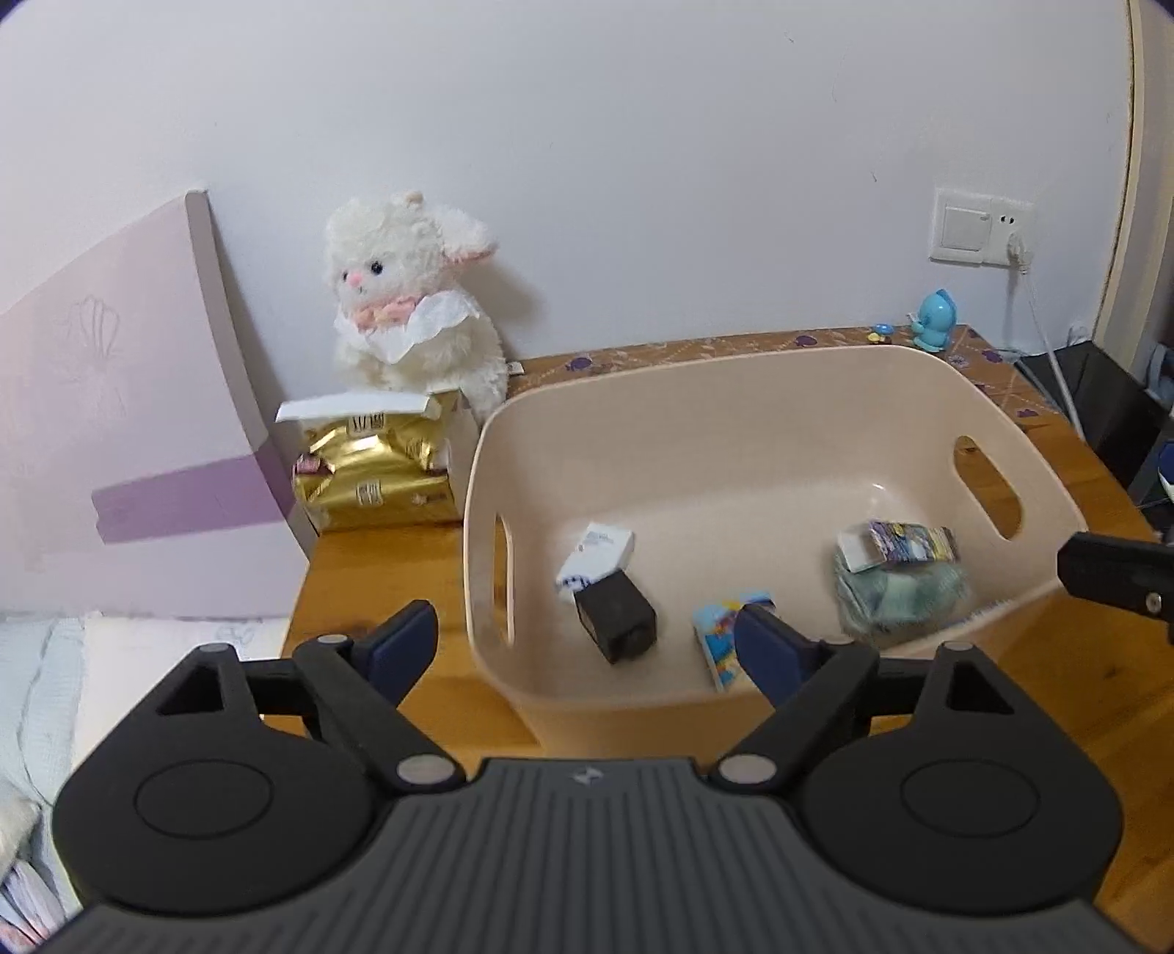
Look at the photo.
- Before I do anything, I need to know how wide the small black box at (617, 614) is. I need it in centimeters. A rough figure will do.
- 4 cm
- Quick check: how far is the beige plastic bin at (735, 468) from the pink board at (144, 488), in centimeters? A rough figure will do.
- 71 cm
